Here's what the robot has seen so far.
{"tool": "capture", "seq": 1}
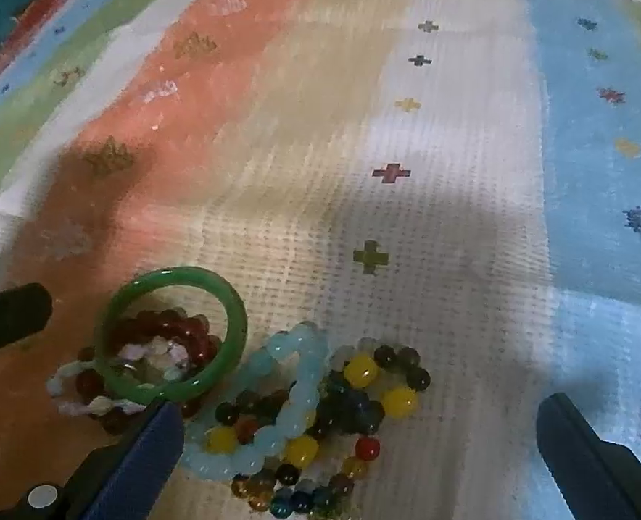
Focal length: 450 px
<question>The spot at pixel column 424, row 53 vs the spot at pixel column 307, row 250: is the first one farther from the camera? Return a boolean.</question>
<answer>true</answer>
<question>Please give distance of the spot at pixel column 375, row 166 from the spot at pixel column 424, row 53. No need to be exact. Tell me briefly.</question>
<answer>Close to 12 cm.</answer>
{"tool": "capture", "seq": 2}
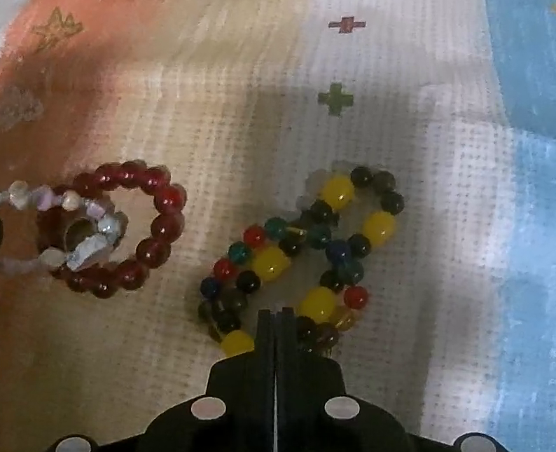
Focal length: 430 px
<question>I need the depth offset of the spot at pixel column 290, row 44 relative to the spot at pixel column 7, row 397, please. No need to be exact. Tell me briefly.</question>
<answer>Close to 5 cm.</answer>
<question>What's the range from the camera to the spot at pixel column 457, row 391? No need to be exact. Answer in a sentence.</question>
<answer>It's roughly 15 cm from the lens.</answer>
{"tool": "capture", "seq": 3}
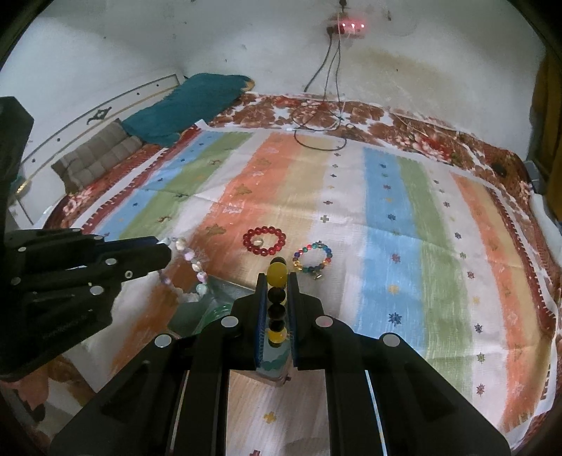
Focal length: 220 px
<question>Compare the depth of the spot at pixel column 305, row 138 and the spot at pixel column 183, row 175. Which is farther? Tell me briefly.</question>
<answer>The spot at pixel column 305, row 138.</answer>
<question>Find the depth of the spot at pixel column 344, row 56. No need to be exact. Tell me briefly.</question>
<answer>71 cm, roughly.</answer>
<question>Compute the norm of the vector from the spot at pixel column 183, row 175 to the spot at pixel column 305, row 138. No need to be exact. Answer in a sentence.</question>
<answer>I get 40 cm.</answer>
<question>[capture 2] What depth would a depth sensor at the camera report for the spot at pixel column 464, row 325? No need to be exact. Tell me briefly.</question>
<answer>Looks like 16 cm.</answer>
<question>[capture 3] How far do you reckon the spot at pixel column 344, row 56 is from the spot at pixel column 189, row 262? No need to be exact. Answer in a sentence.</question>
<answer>The distance is about 102 cm.</answer>
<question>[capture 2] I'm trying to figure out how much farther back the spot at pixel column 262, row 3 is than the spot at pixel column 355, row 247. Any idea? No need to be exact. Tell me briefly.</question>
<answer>Roughly 6 cm.</answer>
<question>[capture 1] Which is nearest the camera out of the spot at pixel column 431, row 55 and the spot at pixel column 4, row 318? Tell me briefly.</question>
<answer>the spot at pixel column 4, row 318</answer>
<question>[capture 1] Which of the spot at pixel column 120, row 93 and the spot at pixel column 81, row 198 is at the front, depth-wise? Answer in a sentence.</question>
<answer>The spot at pixel column 81, row 198 is nearer the lens.</answer>
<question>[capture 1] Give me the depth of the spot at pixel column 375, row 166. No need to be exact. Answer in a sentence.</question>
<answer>It's about 24 cm away.</answer>
